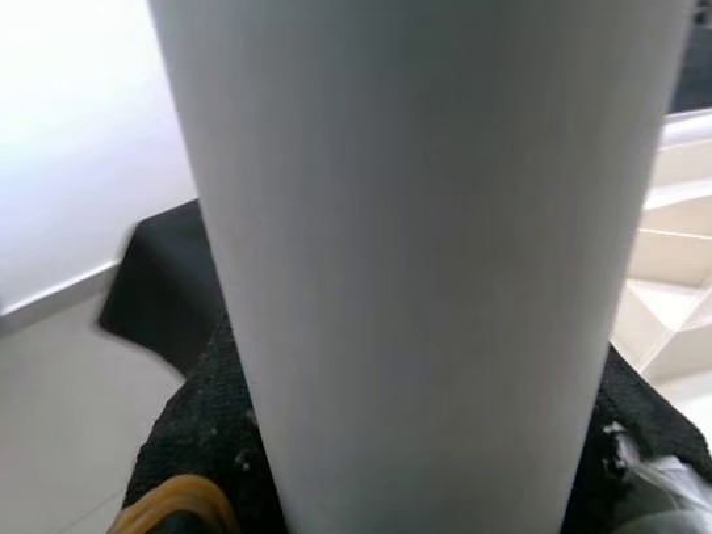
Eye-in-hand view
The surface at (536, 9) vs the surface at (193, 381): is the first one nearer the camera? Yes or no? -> Yes.
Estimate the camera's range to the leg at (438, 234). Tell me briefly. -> Estimated at 5.0 cm.
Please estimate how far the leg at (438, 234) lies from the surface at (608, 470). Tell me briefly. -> approx 3.7 cm
